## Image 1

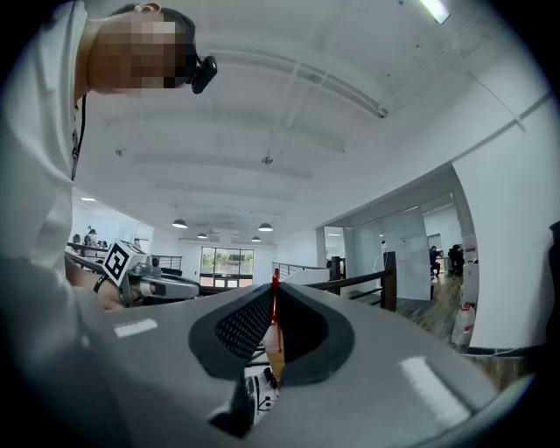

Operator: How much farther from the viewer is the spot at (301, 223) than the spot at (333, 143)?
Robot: 2.20 metres behind.
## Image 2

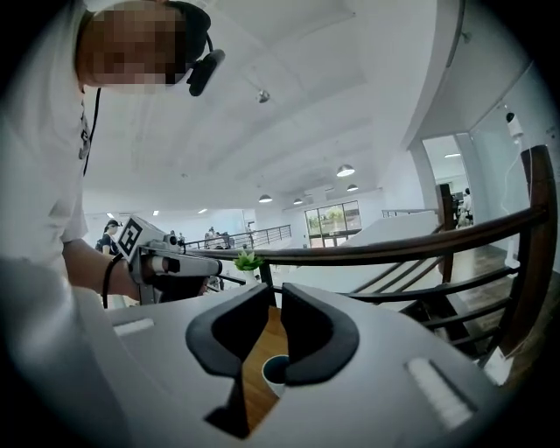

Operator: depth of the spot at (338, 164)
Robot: 5.26 metres or so.
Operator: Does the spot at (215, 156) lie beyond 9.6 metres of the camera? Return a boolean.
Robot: false
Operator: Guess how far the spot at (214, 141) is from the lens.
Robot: Estimated at 3.31 metres.
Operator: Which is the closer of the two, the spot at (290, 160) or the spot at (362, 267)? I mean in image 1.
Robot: The spot at (290, 160).
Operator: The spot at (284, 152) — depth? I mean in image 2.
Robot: 4.52 metres, roughly.
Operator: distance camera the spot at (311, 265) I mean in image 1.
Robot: 4.44 metres, roughly.
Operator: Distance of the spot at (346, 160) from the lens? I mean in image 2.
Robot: Maybe 5.05 metres.
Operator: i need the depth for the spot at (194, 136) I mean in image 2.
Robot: Maybe 2.85 metres.
